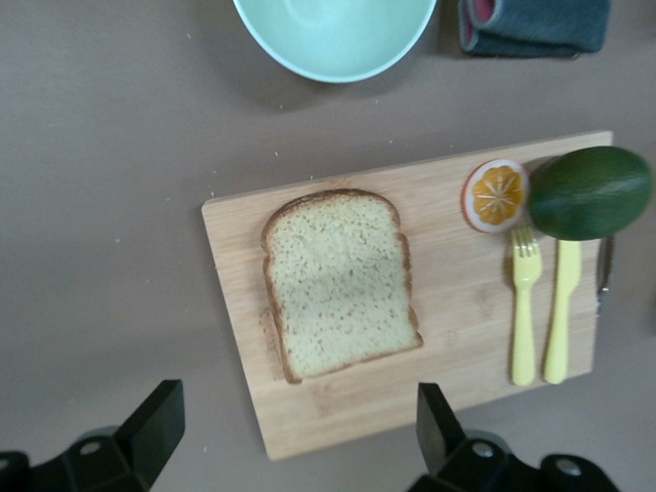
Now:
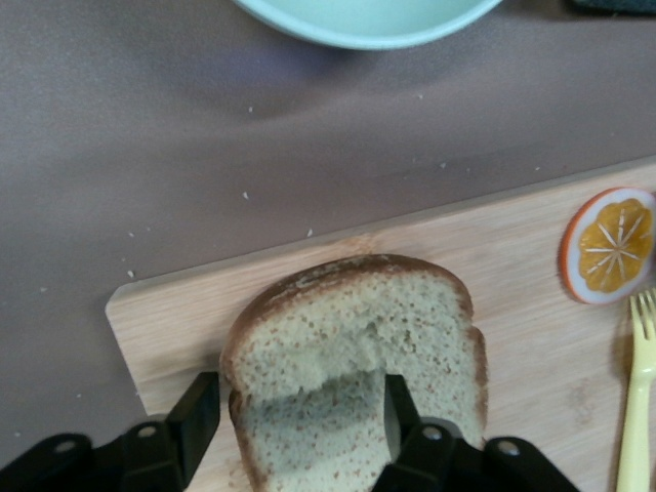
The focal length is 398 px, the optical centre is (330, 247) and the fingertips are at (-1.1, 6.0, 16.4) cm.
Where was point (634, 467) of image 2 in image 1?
[524, 350]
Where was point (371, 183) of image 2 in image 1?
[347, 150]
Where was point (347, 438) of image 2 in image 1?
[327, 291]
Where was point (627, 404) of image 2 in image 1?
[516, 304]
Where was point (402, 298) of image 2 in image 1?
[358, 211]
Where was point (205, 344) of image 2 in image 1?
[251, 233]
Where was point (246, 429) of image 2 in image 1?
[271, 277]
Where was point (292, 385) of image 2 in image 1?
[297, 254]
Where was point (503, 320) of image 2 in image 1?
[427, 237]
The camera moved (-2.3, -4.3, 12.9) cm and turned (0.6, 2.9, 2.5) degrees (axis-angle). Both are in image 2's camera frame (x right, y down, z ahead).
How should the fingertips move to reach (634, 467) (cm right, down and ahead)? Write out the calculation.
Same point in image 1: (524, 350)
Lens distortion: small
With the camera's turn undone = (524, 350) rotated by (-0.6, -2.9, -2.5) degrees = (504, 344)
Parallax in x = 504 - 634 = -130 px
Pixels from centre = 504 - 330 = 174 px
Depth = (focal length · move right - pixels from centre · move ahead) / parallax = (398 · (-2.3) - 174 · 12.9) / (-130) = (-915.4 - 2244.6) / (-130) = -3160 / (-130) = 24.3 cm
Right of the camera ≈ 18.8 cm
Down from the camera ≈ 13.6 cm
Offset = (right, down, depth) - fingertips = (18.8, 13.6, 24.3) - (-1.1, 6.0, 16.4) = (19.9, 7.6, 7.9) cm
Would the fingertips close on that exact spot? no
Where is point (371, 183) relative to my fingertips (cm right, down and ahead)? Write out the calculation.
Same point in image 1: (347, 150)
Lens distortion: small
With the camera's turn undone = (347, 150) rotated by (-0.6, -2.9, -2.5) degrees = (323, 154)
Parallax in x = 323 - 371 = -48 px
Pixels from centre = 323 - 330 = -7 px
Depth = (focal length · move right - pixels from centre · move ahead) / parallax = (398 · (-2.3) - (-7) · 12.9) / (-48) = (-915.4 - (-90.3)) / (-48) = -825.1 / (-48) = 17.2 cm
Right of the camera = (x - centre x) · depth / focal length = (371 - 330) · 17.2 / 398 = 1.8 cm
Down from the camera = (y - centre y) · depth / focal length = (183 - 247) · 17.2 / 398 = -2.8 cm
Offset = (right, down, depth) - fingertips = (1.8, -2.8, 17.2) - (-1.1, 6.0, 16.4) = (2.9, -8.8, 0.8) cm
Would the fingertips close on that exact spot? no
